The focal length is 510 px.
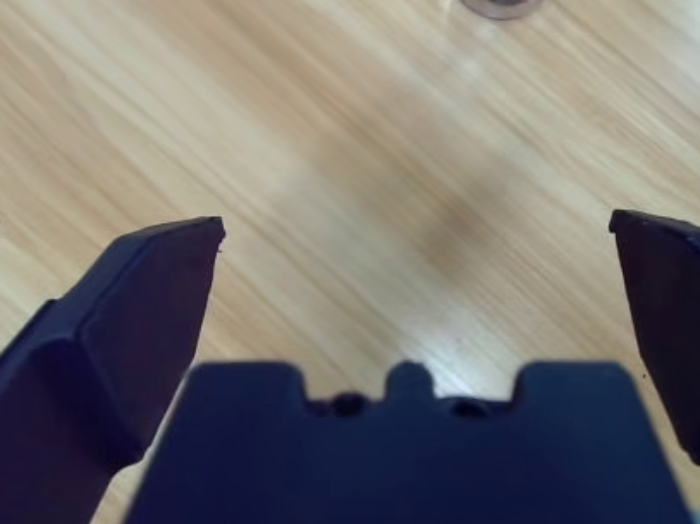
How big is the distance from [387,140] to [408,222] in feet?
0.171

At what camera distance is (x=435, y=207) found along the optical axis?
299mm

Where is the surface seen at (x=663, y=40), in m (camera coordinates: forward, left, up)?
(0.300, -0.198, 0.141)

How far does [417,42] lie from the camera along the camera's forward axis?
31.1cm

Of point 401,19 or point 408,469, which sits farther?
point 401,19

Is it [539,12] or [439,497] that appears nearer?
[439,497]

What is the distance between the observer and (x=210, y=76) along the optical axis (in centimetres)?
31.6

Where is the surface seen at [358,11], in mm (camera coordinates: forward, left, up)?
(315, -5, 156)

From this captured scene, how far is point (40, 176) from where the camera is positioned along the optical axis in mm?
316

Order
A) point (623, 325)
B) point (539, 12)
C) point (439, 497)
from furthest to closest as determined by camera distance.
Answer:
point (539, 12) > point (623, 325) > point (439, 497)

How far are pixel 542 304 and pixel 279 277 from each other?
153 millimetres

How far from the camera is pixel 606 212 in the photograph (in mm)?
292

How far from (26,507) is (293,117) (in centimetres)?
26.4

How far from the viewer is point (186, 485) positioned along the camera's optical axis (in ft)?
0.168

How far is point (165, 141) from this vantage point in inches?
12.34

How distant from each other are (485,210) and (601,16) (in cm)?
14.8

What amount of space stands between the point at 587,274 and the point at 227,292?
0.685 ft

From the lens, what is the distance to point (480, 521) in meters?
0.045

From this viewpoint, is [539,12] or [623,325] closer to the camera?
[623,325]

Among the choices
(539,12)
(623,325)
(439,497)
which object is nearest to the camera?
(439,497)

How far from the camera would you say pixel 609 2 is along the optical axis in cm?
30.5

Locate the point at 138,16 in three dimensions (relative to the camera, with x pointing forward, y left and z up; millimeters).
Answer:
(324, 128, 150)
